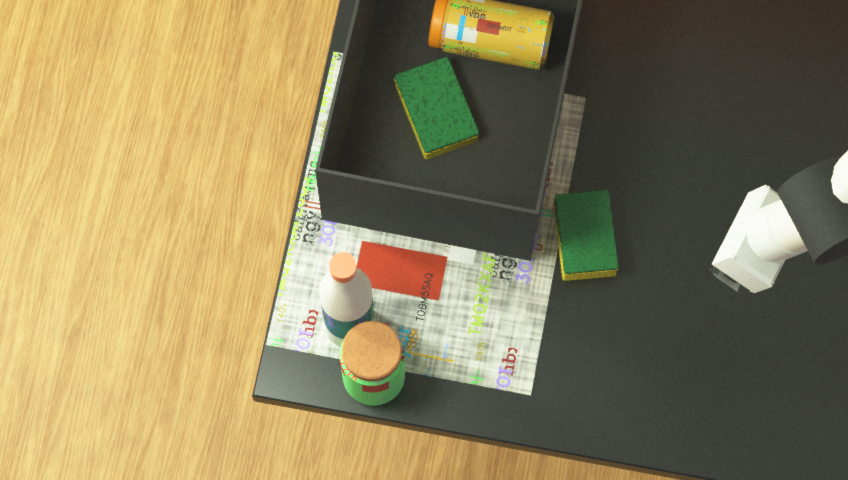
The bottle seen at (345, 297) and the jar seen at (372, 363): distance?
0.09 metres.
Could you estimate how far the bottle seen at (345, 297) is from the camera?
2.26 metres.
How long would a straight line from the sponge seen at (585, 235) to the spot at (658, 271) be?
0.10 metres.
